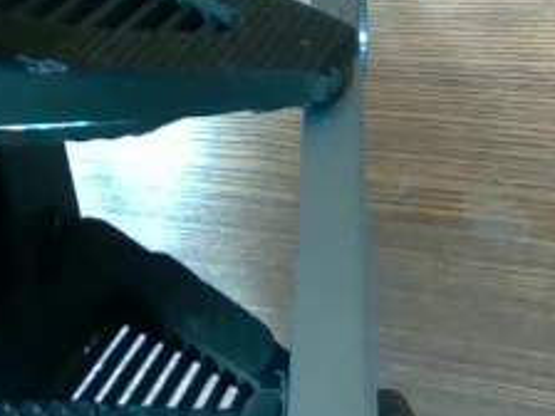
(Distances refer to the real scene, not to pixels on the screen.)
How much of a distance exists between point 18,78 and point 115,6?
0.022m

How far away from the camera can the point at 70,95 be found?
0.099 m

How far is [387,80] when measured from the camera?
32.4 centimetres

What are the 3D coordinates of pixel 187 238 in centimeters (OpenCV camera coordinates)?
(-3.8, 1.2, 35.2)

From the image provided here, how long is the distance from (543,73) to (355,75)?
0.215m

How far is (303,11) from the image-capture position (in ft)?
0.366

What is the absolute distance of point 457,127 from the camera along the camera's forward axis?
1.028ft

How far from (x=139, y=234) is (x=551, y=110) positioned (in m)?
0.182

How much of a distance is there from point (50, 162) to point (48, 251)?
20mm

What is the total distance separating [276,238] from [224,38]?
235 mm

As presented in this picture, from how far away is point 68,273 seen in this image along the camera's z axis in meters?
0.181

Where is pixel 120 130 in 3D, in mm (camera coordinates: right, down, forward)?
(-20, -10, 103)

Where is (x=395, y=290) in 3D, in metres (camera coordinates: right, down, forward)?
(0.047, 0.032, 0.319)

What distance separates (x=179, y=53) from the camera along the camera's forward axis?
0.101 meters

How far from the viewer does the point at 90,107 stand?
0.100 meters

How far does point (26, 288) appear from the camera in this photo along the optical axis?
0.586 feet

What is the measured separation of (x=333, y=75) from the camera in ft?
0.340
